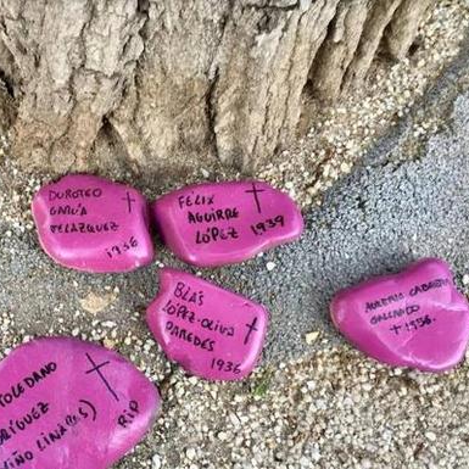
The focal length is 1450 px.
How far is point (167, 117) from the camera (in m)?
0.976
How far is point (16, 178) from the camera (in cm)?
102.1
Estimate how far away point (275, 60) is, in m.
0.937
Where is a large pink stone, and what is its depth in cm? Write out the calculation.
Location: (225, 221)
Edges: (158, 225), (302, 217)
Size in the image = sqrt((302 - 158)^2 + (225 - 217)^2) = 144 px
Real size ≈ 9.8 cm
Distance from the camera = focal length * real size / size in the image = 1450 * 9.8 / 144 = 98.7 cm
